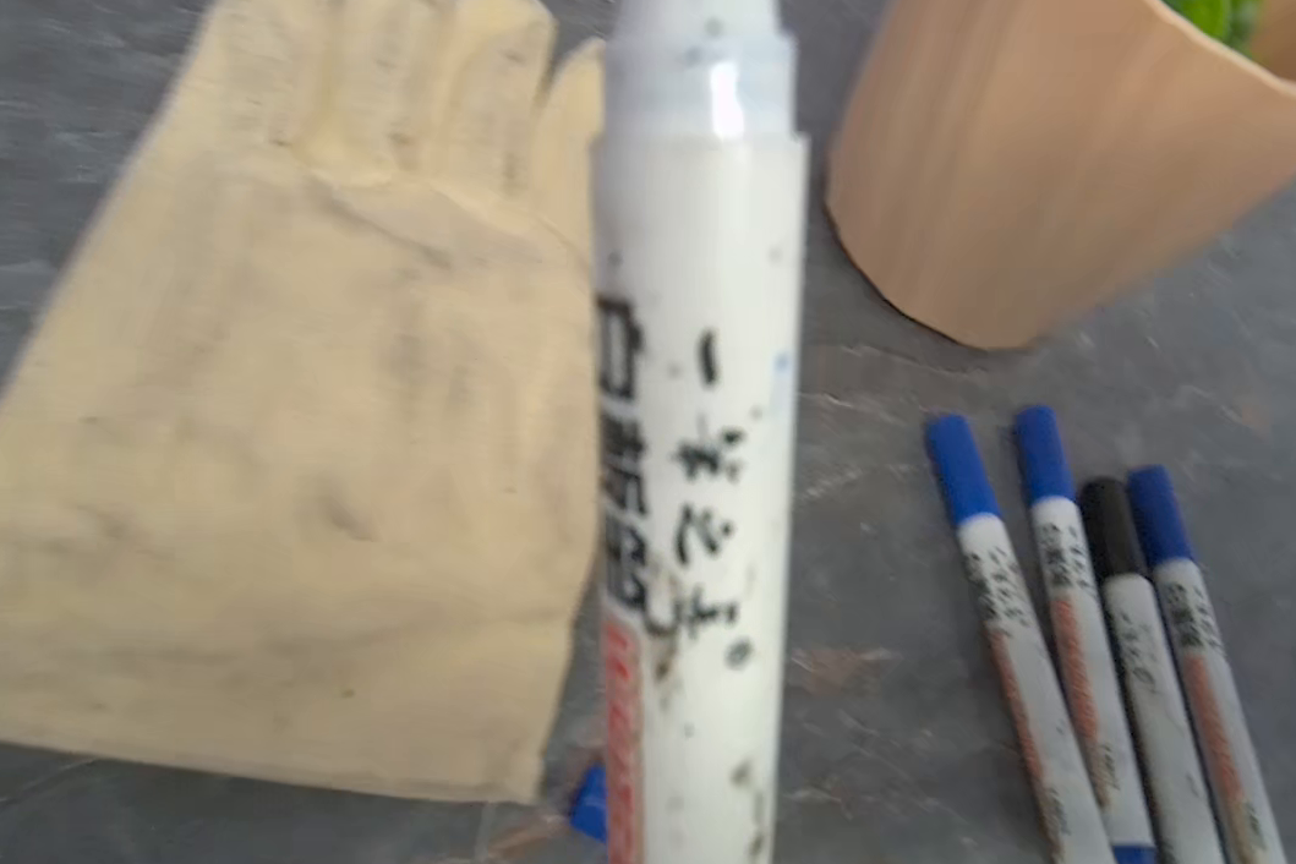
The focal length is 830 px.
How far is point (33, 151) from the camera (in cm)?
21.7
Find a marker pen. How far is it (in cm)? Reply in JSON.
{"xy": [1245, 811], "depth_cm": 24.1}
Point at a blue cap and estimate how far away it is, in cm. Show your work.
Position in the image: (958, 465)
Edge pixels: (944, 416), (975, 516)
Size in the image = √((975 − 944)² + (516 − 416)²) = 105 px
True size ≈ 3.2 cm
Depth = focal length × true size / size in the image = 830 × 3.2 / 105 = 25.3 cm
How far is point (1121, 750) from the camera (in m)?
0.23
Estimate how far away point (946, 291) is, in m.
0.27
